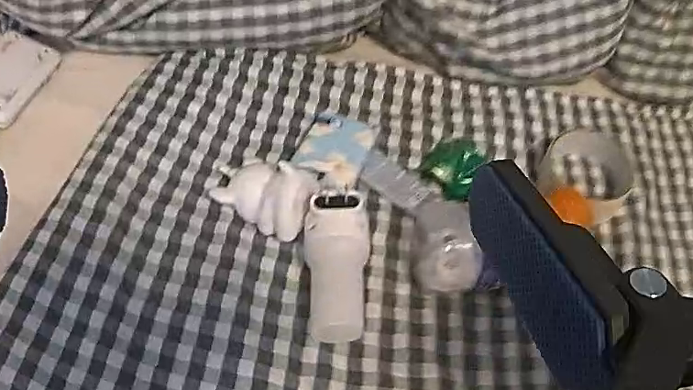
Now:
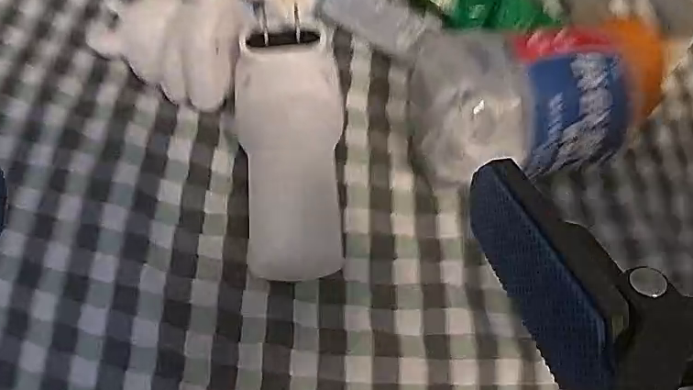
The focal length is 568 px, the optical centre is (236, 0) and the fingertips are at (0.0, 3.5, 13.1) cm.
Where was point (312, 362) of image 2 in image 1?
out of view
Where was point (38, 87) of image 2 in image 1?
[173, 220]
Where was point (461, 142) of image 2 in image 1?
[439, 268]
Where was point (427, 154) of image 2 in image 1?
[420, 274]
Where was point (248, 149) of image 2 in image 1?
[311, 265]
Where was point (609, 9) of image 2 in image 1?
[569, 174]
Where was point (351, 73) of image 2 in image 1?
[377, 221]
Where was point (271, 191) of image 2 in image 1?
[324, 289]
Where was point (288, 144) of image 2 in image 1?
[335, 262]
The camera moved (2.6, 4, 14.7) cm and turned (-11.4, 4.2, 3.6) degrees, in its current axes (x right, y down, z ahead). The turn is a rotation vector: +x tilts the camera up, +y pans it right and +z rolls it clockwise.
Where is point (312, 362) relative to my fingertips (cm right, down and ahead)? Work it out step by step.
Match in image 1: out of view, so can't triangulate
Estimated depth ≈ 16.2 cm
Right of the camera ≈ 2.5 cm
Down from the camera ≈ 12.2 cm
From the fingertips = (right, down, depth) - fingertips = (2.5, 12.2, 16.2) - (0.0, 3.5, 13.1) = (2.5, 8.7, 3.1) cm
Between the fingers? no
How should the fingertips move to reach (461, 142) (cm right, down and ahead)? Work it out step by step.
Match in image 1: (439, 268)
Lens distortion: too large to triangulate
Estimated depth ≈ 18.4 cm
Right of the camera ≈ 7.9 cm
Down from the camera ≈ 5.0 cm
From the fingertips = (right, down, depth) - fingertips = (7.9, 5.0, 18.4) - (0.0, 3.5, 13.1) = (7.9, 1.5, 5.3) cm
Between the fingers? no
